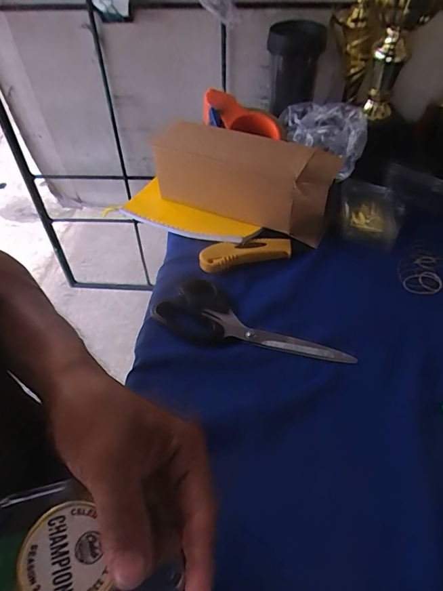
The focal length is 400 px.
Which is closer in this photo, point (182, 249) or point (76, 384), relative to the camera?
point (76, 384)

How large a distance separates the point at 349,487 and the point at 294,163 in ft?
1.164

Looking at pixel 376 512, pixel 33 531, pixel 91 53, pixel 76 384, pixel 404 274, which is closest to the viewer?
pixel 33 531

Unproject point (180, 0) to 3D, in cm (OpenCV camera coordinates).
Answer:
(-5.7, -41.0, 56.0)

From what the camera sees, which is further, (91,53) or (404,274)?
(91,53)

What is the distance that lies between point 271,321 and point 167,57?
0.514 meters

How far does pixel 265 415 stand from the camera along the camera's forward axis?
16.19 inches

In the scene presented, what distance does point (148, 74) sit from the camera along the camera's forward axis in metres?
0.714

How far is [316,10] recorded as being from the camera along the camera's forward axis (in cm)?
59.4

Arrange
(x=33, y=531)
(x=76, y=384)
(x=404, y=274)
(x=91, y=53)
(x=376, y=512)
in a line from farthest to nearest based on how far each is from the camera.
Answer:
(x=91, y=53) → (x=404, y=274) → (x=376, y=512) → (x=76, y=384) → (x=33, y=531)

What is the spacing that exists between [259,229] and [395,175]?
24.1 cm

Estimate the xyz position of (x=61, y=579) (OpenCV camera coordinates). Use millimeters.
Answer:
(-76, 136, 193)

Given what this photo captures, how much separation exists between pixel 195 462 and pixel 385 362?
267 mm

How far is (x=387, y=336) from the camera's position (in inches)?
17.18

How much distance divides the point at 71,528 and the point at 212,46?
680 millimetres

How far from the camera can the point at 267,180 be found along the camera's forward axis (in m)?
0.517

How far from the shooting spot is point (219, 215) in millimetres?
568

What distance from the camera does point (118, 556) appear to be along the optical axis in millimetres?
190

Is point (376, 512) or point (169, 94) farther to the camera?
point (169, 94)

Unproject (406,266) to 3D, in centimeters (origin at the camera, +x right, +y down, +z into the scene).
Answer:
(23.0, -3.6, 50.2)

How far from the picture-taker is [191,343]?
0.435 metres

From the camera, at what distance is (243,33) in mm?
644

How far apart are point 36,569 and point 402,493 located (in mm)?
297
